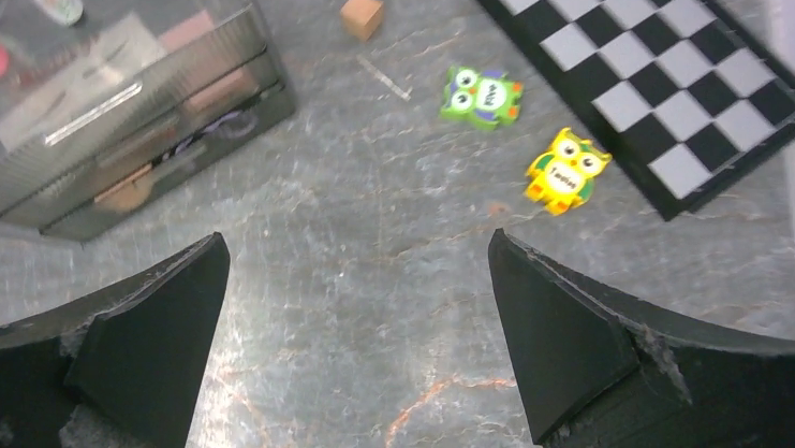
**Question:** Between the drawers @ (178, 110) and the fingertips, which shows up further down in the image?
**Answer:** The fingertips.

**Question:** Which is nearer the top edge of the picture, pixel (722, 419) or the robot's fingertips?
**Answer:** The robot's fingertips.

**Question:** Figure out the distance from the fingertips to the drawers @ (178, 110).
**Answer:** About 0.257 meters.

